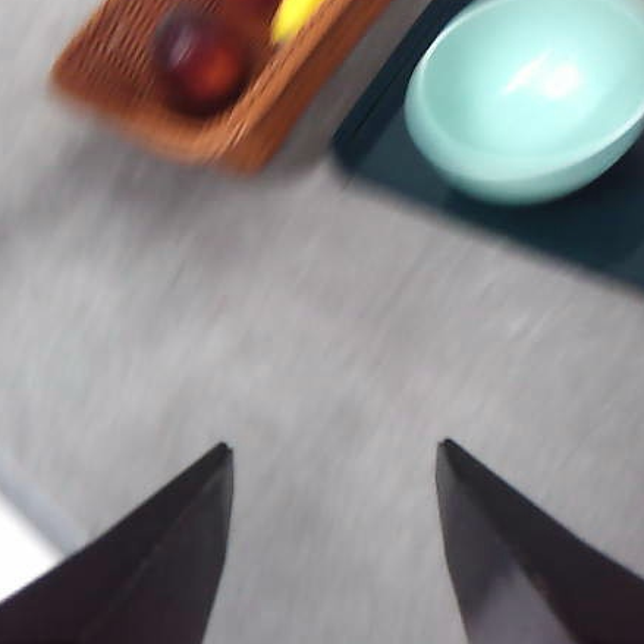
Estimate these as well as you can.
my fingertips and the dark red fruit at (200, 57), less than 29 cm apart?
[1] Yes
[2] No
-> 2
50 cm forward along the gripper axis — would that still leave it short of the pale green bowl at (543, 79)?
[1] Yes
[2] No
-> 2
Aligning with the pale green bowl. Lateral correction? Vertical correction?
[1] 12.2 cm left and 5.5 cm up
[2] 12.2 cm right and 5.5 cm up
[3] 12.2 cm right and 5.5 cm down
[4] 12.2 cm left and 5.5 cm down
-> 2
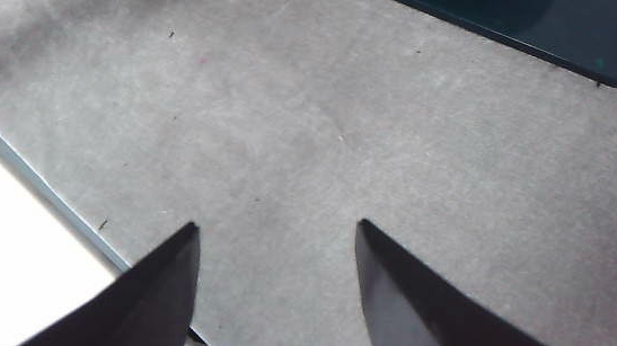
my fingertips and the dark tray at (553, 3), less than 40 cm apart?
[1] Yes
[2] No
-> 1
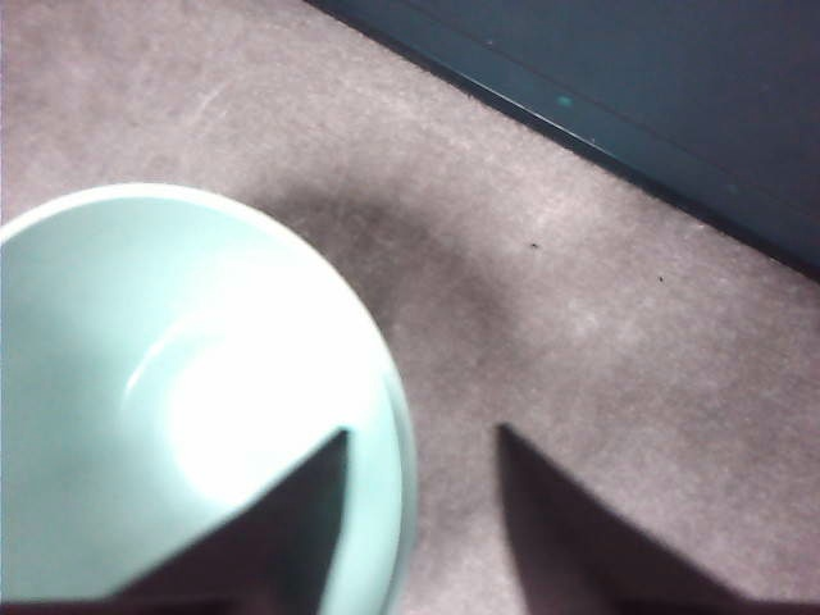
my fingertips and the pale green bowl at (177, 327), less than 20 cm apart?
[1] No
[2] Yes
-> 2
